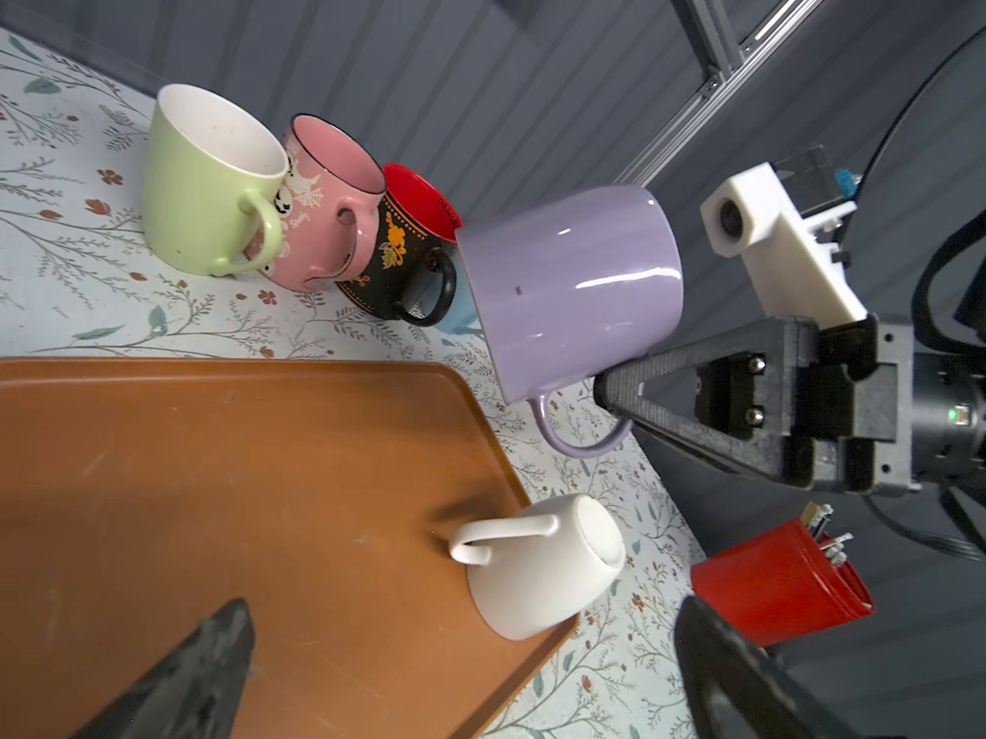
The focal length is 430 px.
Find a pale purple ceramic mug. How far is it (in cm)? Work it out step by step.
Location: (574, 266)
Edges: (490, 352), (682, 294)
Size in pixels = sqrt((682 - 490)^2 + (352 - 294)^2) = 201 px
True size: about 8.7 cm
Depth = focal length * true size / size in pixels = 430 * 8.7 / 201 = 18.6 cm
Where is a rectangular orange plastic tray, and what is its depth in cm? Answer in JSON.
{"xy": [123, 493], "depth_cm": 22.3}
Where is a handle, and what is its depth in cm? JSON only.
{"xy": [540, 525], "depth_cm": 29.3}
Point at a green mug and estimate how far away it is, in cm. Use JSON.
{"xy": [216, 159], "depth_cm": 26.9}
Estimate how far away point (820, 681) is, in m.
0.58
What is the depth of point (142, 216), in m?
0.33
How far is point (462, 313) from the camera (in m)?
0.50
